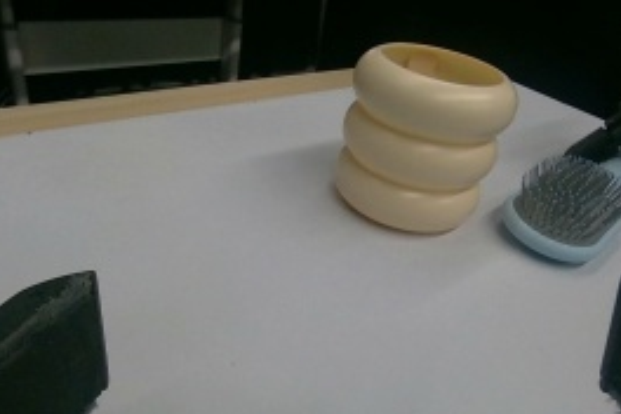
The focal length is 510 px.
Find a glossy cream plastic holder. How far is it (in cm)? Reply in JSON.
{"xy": [431, 111], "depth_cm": 28.5}
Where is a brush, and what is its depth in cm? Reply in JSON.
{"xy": [565, 210], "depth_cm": 33.2}
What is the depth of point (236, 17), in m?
1.759
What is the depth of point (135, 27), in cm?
159.8
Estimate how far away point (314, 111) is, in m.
0.483
